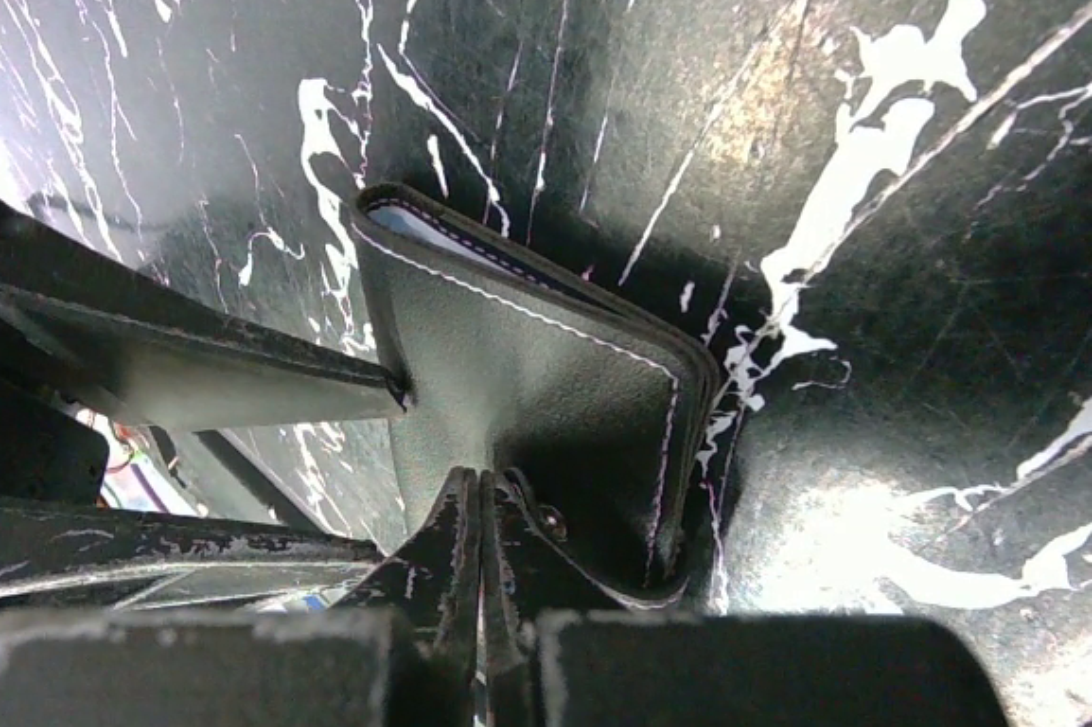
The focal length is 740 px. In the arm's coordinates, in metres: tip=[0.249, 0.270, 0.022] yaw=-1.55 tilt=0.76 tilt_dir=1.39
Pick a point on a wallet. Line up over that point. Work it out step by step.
Wallet: pixel (530, 372)
Going straight down, the gripper lands at: (539, 442)
Gap right in the image: about 0.006 m
Gap up in the image: about 0.029 m
Image right, in the arm's axes = (cos(yaw), sin(yaw)) = (cos(-1.55), sin(-1.55)) = (0.021, -1.000)
Image up, in the arm's axes = (-sin(yaw), cos(yaw)) = (1.000, 0.021)
Move = gap right * image right + gap up * image up = 0.006 * (0.021, -1.000) + 0.029 * (1.000, 0.021) = (0.029, -0.005) m
New position = tip + move = (0.249, 0.270) + (0.029, -0.005) = (0.278, 0.265) m
Distance to move = sqrt(0.029^2 + (-0.005)^2) = 0.029 m
Lined up already (within 0.02 m)? 0.029 >= 0.02, so no
